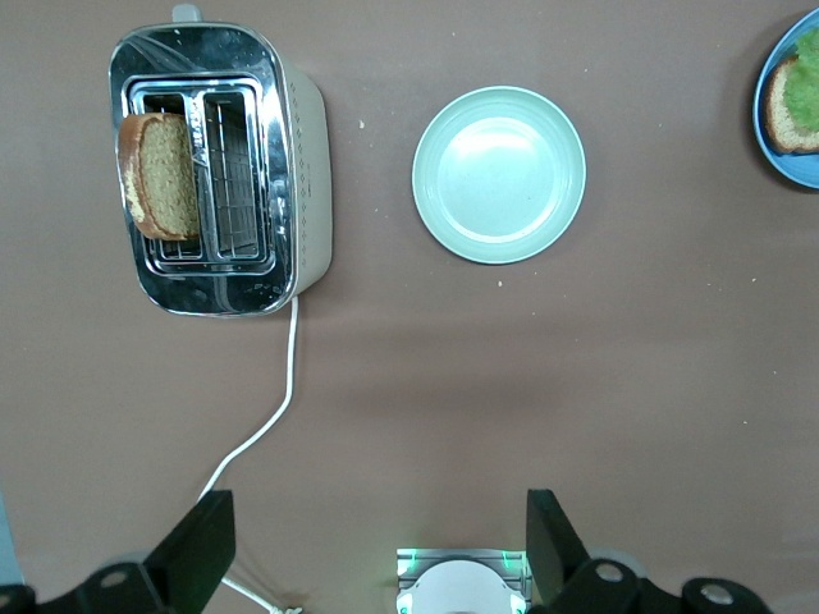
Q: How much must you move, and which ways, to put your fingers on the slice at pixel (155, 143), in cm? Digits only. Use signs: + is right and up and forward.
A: -20.0, 17.8, 25.2
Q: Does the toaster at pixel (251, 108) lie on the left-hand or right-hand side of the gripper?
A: left
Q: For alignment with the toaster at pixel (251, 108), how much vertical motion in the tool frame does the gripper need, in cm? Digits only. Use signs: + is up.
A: 21.0
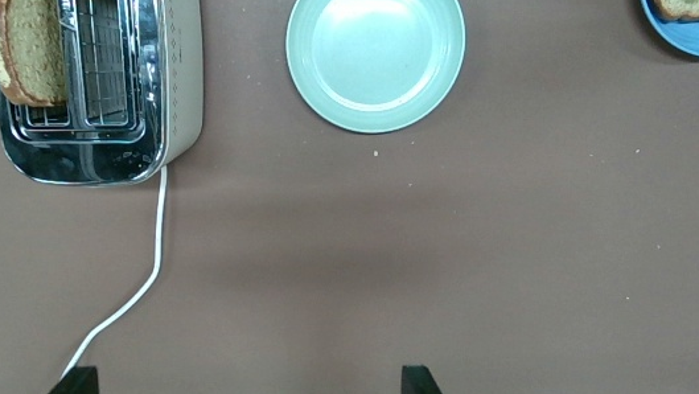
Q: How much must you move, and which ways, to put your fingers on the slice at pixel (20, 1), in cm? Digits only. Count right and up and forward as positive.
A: -19.7, 18.2, 25.0
